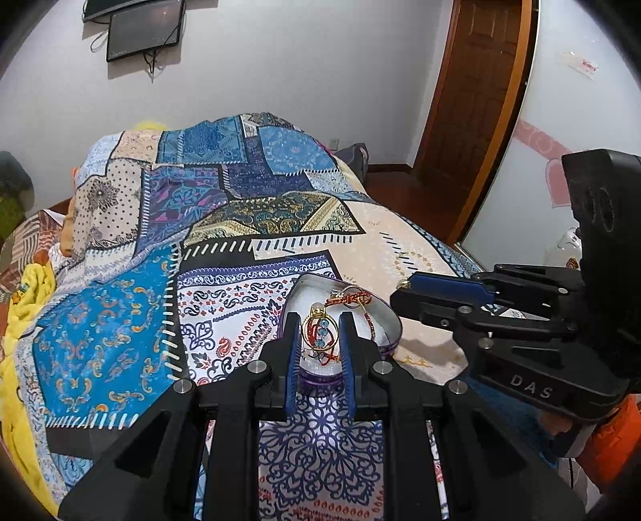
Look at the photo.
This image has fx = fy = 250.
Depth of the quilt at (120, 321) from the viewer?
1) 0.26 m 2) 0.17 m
2

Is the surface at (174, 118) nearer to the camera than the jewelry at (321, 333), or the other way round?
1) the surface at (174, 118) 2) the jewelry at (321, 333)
2

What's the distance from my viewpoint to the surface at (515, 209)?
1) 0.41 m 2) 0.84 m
2

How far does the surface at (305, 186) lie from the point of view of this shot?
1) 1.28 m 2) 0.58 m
2

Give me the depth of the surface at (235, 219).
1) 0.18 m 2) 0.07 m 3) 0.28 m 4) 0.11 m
3

